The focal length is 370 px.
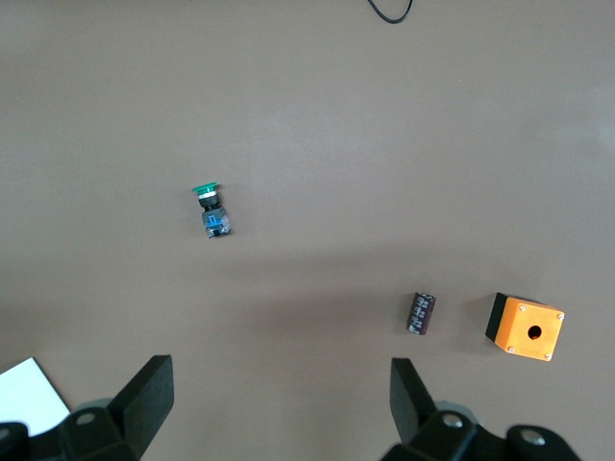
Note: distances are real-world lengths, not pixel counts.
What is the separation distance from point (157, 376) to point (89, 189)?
545 millimetres

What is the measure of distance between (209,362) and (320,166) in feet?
1.207

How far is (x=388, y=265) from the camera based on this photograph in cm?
59.7

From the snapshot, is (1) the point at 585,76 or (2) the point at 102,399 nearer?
(1) the point at 585,76

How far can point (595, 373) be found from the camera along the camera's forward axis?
24.40 inches

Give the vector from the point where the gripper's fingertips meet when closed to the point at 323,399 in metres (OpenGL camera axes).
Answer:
(0.033, -0.220, -0.456)

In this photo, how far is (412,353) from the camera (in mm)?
613

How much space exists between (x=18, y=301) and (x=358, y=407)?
58.5cm

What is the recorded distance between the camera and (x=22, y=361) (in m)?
0.610

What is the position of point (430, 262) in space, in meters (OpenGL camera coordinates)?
(0.195, -0.049, -0.597)

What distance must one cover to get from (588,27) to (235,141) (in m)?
0.565

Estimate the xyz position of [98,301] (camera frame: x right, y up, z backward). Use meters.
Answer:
(-0.343, -0.112, -0.599)

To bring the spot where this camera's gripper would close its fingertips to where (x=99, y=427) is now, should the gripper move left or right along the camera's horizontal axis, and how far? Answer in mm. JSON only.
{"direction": "left", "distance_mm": 48}

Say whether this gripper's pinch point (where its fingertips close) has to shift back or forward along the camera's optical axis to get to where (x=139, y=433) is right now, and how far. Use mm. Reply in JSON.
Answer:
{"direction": "back", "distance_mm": 42}

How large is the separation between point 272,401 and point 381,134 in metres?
0.470

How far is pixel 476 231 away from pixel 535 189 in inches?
4.53

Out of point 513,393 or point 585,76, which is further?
point 513,393

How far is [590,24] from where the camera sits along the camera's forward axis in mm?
561

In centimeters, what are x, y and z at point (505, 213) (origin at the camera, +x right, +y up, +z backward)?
(31.3, 2.9, -59.0)

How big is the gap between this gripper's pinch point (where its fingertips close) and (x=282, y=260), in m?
0.433

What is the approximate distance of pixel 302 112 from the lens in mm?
571

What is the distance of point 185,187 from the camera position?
22.92 inches

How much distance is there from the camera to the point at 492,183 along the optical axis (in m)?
0.585

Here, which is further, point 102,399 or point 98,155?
point 102,399

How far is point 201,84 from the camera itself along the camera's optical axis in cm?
56.5
